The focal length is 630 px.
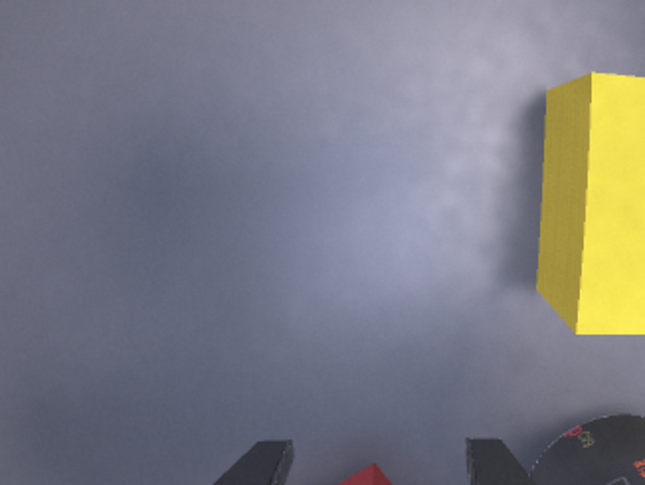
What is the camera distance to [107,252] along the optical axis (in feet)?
0.579

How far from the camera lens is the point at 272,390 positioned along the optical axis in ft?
0.577

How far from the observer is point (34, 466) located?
192mm

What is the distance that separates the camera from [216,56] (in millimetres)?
164

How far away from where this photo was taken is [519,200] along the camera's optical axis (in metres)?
0.159

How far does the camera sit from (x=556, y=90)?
0.465 feet

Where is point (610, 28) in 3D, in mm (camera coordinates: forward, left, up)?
(148, -74, 58)

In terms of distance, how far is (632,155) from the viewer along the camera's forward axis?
113mm

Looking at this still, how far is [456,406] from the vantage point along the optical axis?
169 mm

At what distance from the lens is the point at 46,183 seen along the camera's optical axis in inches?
6.93
